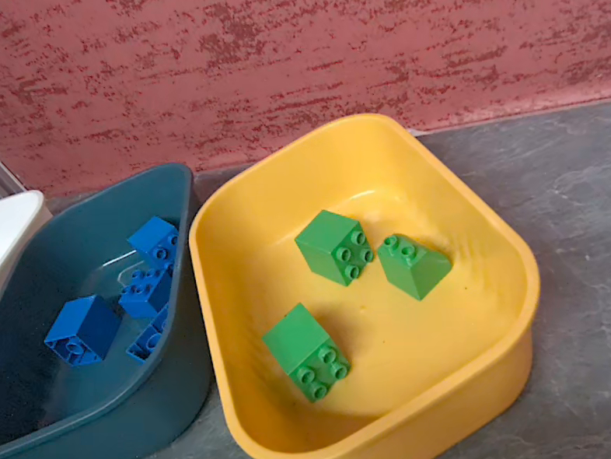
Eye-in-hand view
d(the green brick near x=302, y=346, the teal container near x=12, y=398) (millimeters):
230
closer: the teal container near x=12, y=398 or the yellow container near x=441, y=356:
yellow container
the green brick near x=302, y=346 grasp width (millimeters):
31
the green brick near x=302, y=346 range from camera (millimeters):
304
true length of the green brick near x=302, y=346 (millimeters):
48
